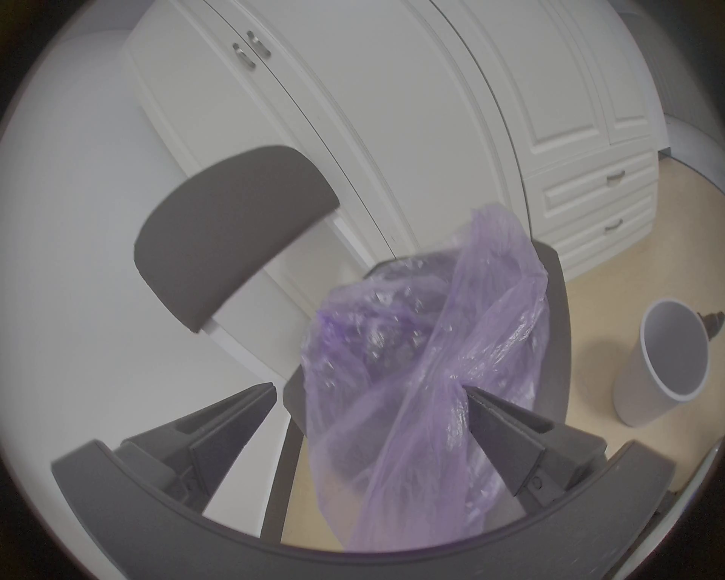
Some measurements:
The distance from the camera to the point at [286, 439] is 0.628 m.
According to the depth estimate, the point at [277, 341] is 0.823 m from the camera.
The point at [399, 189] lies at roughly 0.434 m from the camera.
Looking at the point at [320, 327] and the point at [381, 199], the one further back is the point at [381, 199].
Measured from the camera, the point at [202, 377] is 0.481 m away.
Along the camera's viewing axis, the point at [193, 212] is 0.231 m out.
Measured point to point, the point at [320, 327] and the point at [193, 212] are 0.270 m apart.
